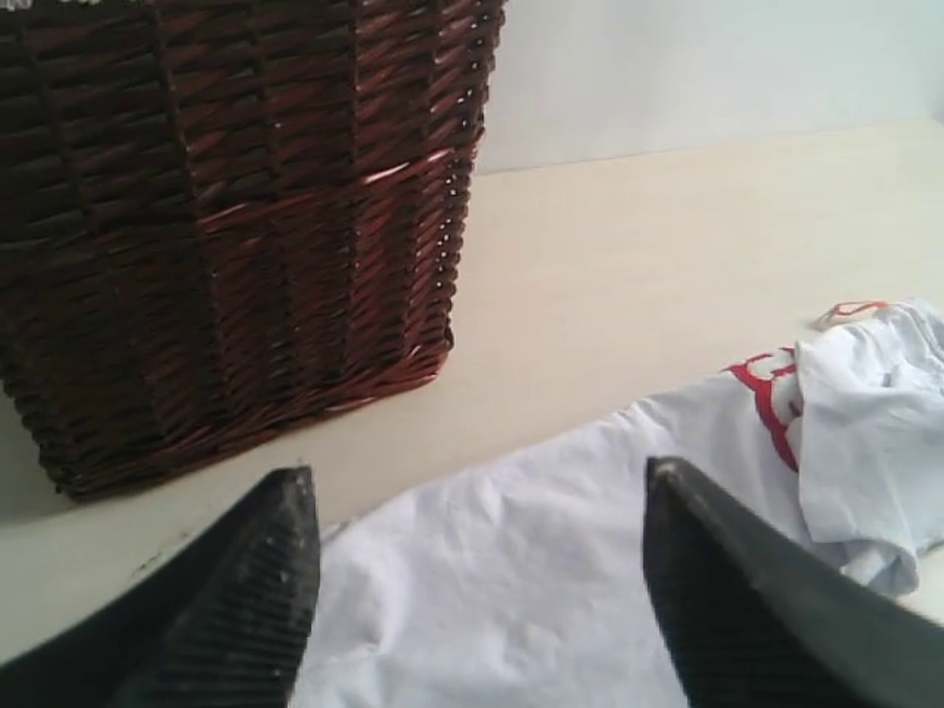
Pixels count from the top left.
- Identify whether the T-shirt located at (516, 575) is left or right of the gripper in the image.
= right
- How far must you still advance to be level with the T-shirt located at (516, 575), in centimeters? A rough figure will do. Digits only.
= 27
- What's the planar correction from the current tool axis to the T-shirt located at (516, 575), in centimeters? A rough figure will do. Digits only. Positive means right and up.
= (3, -23)
